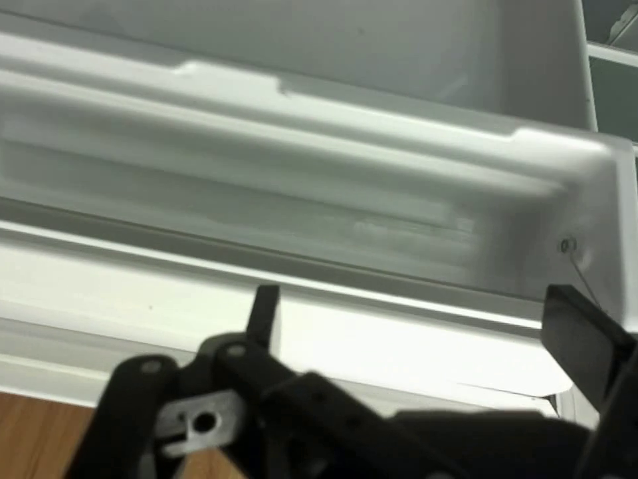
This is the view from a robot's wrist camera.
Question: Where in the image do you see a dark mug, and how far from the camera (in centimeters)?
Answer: This image doesn't seem to have a dark mug in it.

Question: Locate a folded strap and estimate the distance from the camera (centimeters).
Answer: I can't tell, because I don't see any folded strap.

